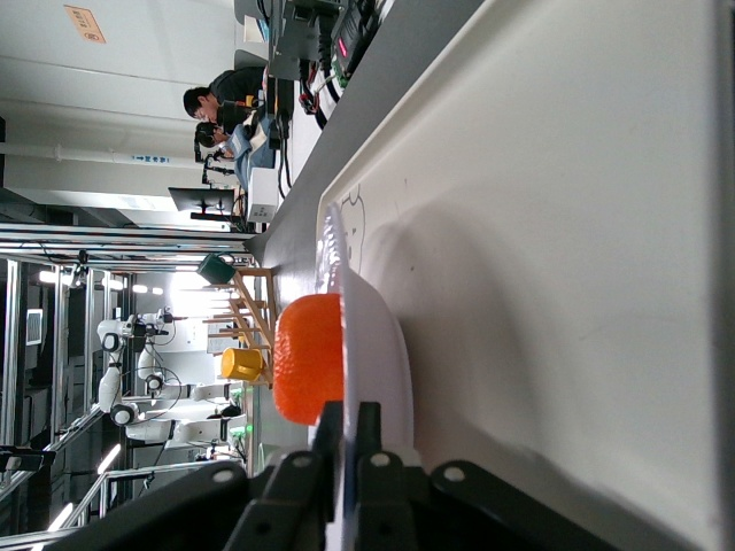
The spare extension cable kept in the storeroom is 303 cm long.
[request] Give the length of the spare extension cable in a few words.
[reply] 303 cm
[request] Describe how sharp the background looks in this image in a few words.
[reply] Fairly sharp, slightly grainy
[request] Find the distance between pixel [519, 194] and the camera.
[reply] 0.146 m.
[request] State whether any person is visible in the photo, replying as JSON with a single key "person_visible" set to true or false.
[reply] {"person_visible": true}
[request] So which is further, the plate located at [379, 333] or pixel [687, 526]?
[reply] The plate located at [379, 333].
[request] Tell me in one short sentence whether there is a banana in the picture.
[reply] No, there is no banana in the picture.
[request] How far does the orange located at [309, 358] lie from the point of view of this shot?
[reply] 0.201 m.
